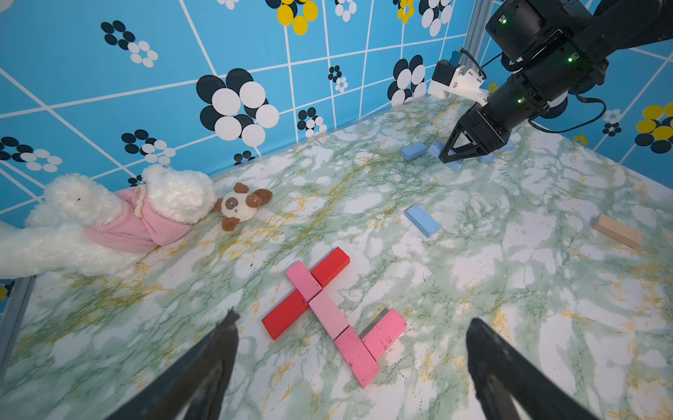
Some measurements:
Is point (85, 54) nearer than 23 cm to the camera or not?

No.

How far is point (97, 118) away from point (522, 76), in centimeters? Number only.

68.1

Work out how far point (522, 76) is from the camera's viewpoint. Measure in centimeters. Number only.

30.8

